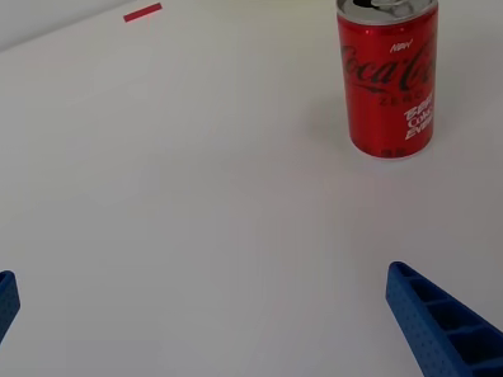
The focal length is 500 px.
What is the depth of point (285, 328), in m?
0.243
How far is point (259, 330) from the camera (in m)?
0.247
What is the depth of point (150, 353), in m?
0.254
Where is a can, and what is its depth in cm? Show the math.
Location: (389, 67)
Edges: (343, 66), (435, 66)
Size in pixels = 435 − 343 = 92 px
True size ≈ 4.9 cm
Distance from the camera = focal length × true size / size in pixels = 500 × 4.9 / 92 = 26.6 cm
